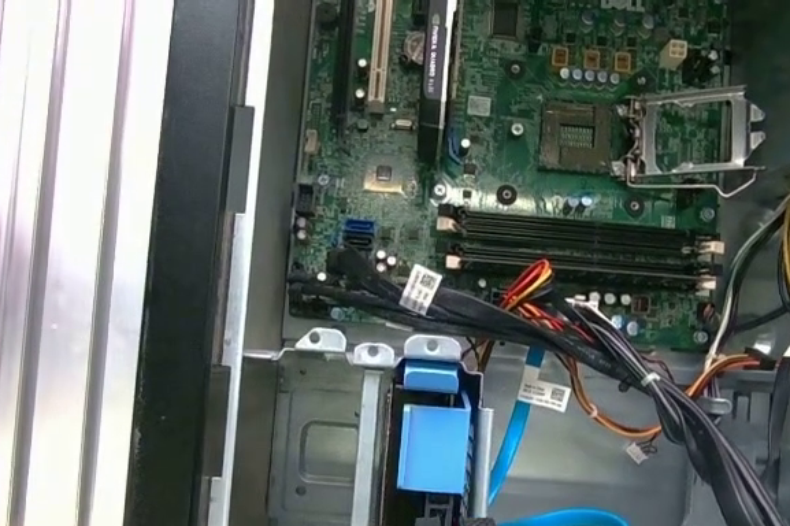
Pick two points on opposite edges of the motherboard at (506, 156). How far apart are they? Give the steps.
True span ≈ 23.3 cm
Opposite edges: (303, 139), (711, 175)
Apparent span = sqrt((711 - 303)^2 + (175 - 139)^2) = 410 px
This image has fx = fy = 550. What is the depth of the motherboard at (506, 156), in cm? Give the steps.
Depth = focal length * true span / apparent span = 550 * 23.3 / 410 = 31.3 cm
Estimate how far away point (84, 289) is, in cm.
32.4
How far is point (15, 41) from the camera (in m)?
0.327
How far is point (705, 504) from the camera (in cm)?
26.8
